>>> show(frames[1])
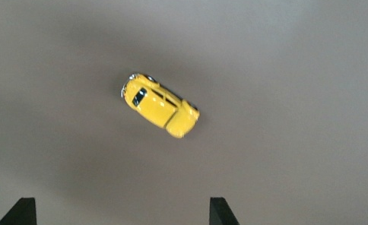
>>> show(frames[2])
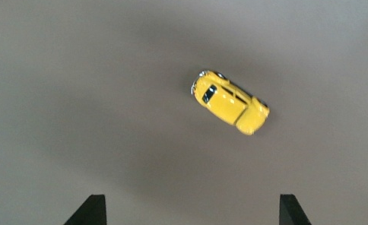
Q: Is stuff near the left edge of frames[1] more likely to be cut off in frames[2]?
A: No.
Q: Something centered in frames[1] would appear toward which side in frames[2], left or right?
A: Right.
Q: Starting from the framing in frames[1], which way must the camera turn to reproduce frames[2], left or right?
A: Left.
